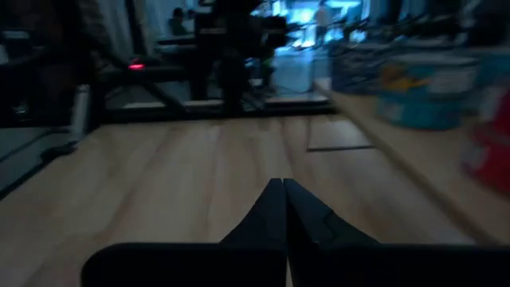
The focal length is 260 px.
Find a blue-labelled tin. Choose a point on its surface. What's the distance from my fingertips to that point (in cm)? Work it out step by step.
Where the fingertips would meet: at (281, 188), depth ≈ 10.9 cm
Blue-labelled tin: at (358, 59), depth ≈ 36.0 cm
Forward = object depth - fingertip depth = 36.0 - 10.9 = 25.1 cm
Right of the fingertips ≈ 13.3 cm
Down from the fingertips ≈ -13.6 cm
Distance = √(forward² + right² + down²) = √(25.1² + 13.3² + (-13.6)²) = 31.5 cm
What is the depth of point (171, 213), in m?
0.372
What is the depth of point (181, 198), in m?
0.403
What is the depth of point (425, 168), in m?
0.189
